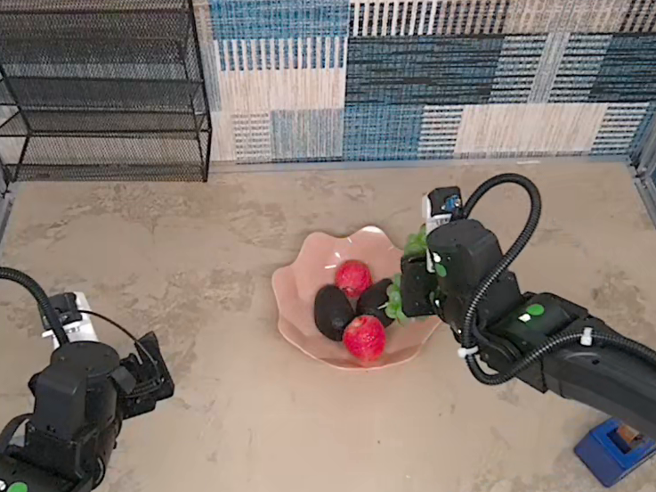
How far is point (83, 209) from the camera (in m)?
1.185
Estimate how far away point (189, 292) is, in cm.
106.7
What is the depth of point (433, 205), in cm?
76.6
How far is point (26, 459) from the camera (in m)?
0.568
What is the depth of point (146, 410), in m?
0.691
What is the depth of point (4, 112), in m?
1.166
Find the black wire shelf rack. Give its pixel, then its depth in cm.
(65, 88), 114.1 cm
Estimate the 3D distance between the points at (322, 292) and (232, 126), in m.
0.368
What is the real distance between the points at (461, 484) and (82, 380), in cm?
54.4
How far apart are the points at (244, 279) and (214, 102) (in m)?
0.317
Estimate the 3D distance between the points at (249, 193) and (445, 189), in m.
0.523
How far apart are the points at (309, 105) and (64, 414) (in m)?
0.763
